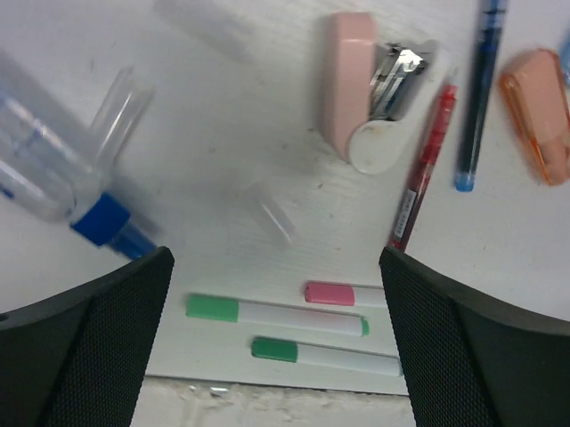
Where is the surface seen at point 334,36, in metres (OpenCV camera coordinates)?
(0.019, -0.076, 0.146)

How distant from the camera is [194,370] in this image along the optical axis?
235mm

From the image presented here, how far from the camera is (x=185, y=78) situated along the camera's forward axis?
156mm

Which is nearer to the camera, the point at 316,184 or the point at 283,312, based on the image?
the point at 316,184

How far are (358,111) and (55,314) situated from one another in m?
0.13

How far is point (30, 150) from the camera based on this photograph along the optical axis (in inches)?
5.42

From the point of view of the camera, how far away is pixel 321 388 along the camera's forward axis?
26.8cm

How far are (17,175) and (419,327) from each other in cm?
16.0

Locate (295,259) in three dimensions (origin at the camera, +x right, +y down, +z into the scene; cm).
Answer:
(0.3, 2.6, 21.0)

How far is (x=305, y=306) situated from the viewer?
22.8 centimetres

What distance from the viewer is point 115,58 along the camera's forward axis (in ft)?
0.48

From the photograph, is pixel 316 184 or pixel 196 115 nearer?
pixel 196 115

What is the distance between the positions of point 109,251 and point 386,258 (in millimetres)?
143

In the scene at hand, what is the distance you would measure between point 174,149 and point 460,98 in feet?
0.50

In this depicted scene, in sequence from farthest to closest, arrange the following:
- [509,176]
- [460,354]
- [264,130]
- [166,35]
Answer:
[509,176], [264,130], [166,35], [460,354]

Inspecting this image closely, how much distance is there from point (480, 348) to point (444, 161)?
0.14 m

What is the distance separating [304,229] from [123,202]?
0.320 feet

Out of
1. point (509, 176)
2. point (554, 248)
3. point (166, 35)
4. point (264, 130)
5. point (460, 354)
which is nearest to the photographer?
point (460, 354)

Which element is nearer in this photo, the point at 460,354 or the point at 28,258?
the point at 460,354

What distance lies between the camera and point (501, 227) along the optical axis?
0.23m

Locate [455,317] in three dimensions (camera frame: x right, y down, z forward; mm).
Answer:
(42, 25, 87)

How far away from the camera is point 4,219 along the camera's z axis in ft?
0.55

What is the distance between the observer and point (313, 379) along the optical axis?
10.26 inches
